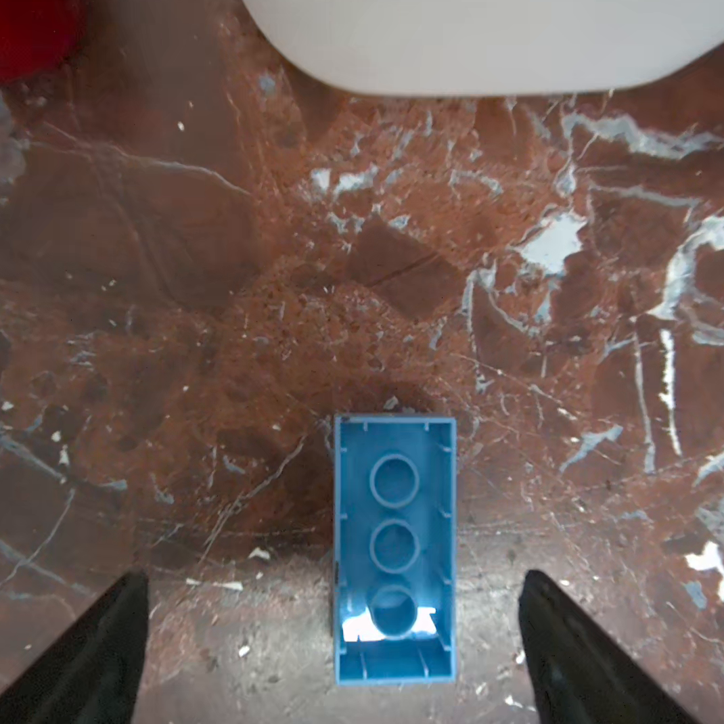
If someone who confuses left with right were asked to point at the object on the right here, which would they point at, the blue rectangular plastic brick at (396, 454) or the marble at (48, 302)?
Options: the blue rectangular plastic brick | the marble
the marble
Would denying that the blue rectangular plastic brick at (396, 454) is to the left of the marble at (48, 302) be a mistake?
Options: yes | no
no
If the image is covered over from the bottom upward, is the marble at (48, 302) hidden before the blue rectangular plastic brick at (396, 454)?
Options: no | yes
no
